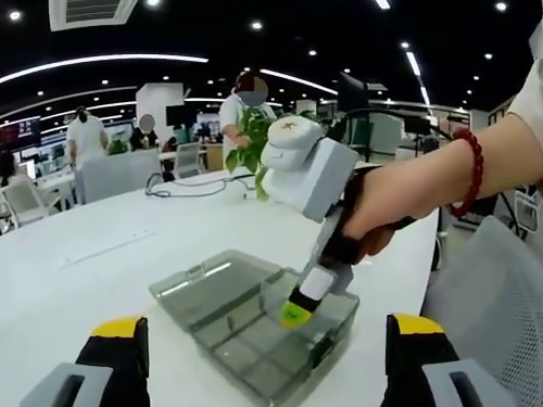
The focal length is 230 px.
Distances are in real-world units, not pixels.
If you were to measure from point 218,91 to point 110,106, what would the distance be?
10.318ft

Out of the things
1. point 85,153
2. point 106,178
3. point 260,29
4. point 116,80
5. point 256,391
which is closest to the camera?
point 256,391

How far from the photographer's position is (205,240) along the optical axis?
0.48 m

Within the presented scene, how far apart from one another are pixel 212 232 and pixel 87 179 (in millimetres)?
866

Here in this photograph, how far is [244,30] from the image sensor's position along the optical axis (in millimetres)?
3304

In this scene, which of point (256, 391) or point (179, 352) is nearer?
point (256, 391)

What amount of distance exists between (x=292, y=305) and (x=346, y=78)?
7.700 ft

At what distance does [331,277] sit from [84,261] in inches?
19.97

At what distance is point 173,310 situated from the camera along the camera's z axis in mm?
238

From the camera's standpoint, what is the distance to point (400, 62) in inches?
151.70

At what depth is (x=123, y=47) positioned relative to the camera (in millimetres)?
2723

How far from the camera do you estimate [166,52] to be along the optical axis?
11.302ft

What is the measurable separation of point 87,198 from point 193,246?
2.807 feet

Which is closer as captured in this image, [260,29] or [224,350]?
[224,350]

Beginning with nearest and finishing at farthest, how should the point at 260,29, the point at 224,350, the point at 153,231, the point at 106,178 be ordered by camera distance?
the point at 224,350 → the point at 153,231 → the point at 106,178 → the point at 260,29

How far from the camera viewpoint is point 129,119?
5101 mm

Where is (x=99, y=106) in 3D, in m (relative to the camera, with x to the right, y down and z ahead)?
(-4.712, -2.789, 4.594)

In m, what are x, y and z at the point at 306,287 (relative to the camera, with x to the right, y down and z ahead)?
(0.029, 0.067, 0.175)

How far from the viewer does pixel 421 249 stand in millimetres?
413

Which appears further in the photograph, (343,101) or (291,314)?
(343,101)

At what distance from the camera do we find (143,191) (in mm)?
961

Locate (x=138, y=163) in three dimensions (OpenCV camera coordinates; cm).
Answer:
(-71.2, -22.7, 107.1)

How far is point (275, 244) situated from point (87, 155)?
87.24 inches
